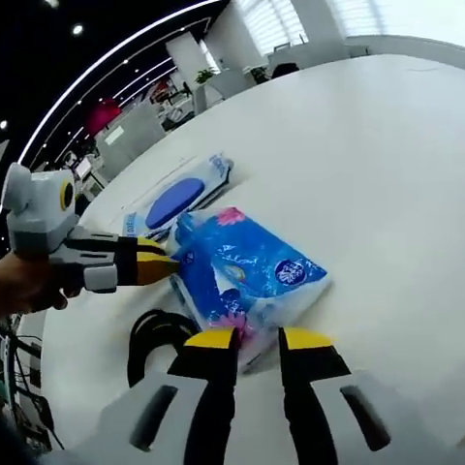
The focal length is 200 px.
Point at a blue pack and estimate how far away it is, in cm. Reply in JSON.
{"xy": [242, 278], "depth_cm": 14.1}
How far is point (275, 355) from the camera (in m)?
0.12
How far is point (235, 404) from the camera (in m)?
0.11
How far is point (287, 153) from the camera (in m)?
0.28
